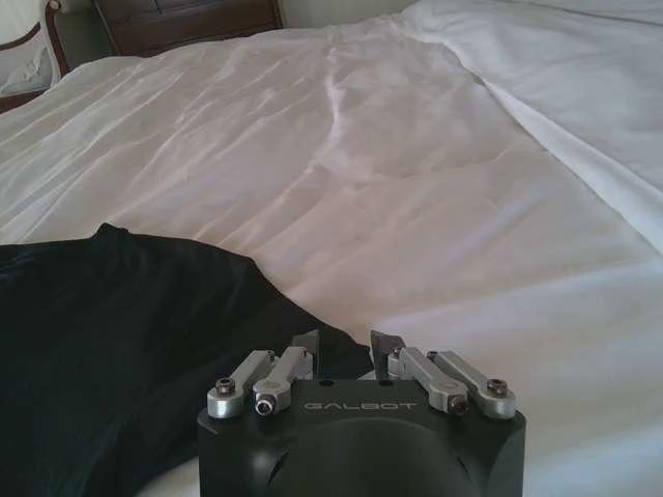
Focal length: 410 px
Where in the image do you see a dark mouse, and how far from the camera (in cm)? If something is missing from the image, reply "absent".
absent

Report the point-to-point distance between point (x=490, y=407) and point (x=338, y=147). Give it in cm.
43.0cm.

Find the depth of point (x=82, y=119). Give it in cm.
79.6cm.

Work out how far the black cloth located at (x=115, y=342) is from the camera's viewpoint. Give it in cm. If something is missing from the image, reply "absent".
29.8cm.

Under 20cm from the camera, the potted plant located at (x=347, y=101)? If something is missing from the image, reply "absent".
absent

